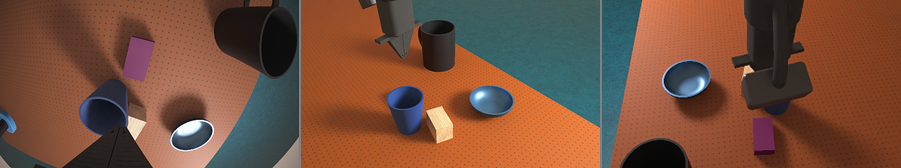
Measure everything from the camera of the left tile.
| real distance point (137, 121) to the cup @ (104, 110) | 6.0 cm |
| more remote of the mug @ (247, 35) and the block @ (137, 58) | the block |
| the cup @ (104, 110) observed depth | 21.8 cm |
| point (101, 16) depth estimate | 18.2 cm |
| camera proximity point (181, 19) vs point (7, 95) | point (181, 19) |
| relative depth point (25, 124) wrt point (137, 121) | 6.0 cm |
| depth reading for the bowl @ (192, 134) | 28.4 cm |
